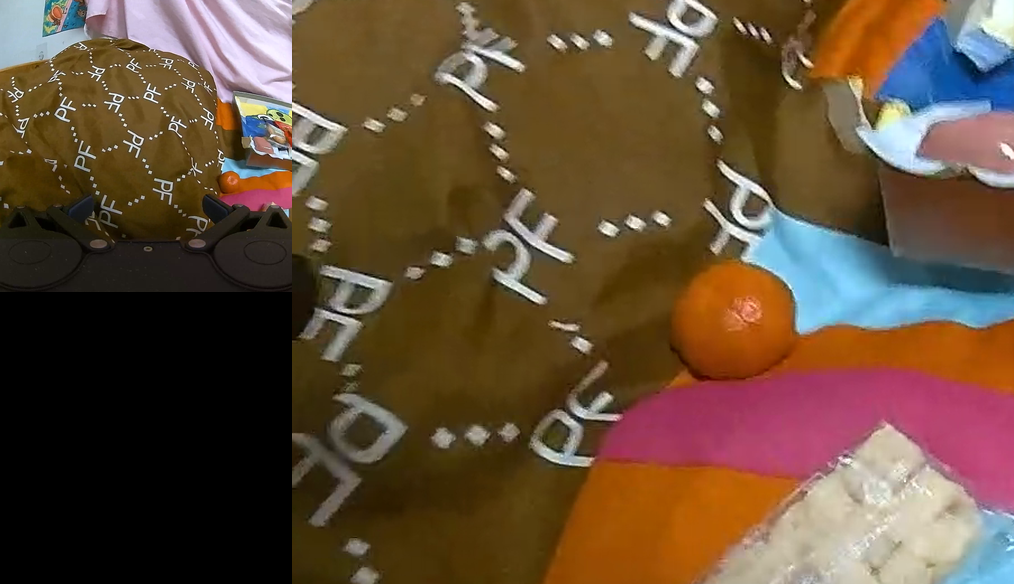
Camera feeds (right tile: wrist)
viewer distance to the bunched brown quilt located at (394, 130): 276 millimetres
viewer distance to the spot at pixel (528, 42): 283 millimetres
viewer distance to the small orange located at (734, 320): 239 millimetres
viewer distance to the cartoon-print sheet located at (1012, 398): 202 millimetres
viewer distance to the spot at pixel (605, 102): 278 millimetres
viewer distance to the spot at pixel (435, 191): 256 millimetres
